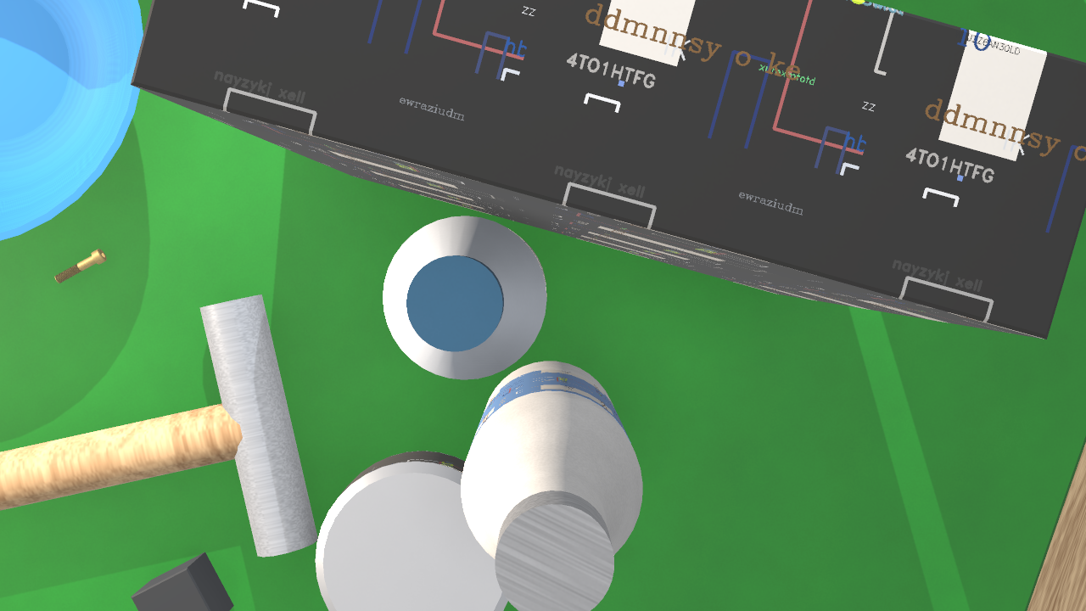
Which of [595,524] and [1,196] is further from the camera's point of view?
[1,196]

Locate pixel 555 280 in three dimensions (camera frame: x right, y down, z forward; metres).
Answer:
(0.005, -0.011, 0.523)

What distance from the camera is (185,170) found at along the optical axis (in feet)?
1.708

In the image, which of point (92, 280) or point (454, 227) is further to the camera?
point (92, 280)

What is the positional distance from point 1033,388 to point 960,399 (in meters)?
0.033

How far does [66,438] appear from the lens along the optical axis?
51.1 centimetres

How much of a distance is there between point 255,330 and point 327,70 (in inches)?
11.04

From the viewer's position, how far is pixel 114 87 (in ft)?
1.645

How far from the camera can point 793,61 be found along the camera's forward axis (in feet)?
0.783

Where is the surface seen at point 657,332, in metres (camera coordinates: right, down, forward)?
(0.051, 0.012, 0.524)

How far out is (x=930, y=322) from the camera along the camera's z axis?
0.523 meters

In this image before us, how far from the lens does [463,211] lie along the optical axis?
0.521m

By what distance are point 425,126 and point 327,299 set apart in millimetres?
295

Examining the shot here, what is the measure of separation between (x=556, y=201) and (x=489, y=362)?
0.560ft

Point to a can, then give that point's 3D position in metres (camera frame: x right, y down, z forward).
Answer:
[405,541], at (-0.058, 0.099, 0.492)

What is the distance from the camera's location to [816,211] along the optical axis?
240mm

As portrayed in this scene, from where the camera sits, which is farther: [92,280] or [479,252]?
[92,280]

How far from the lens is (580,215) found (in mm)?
270
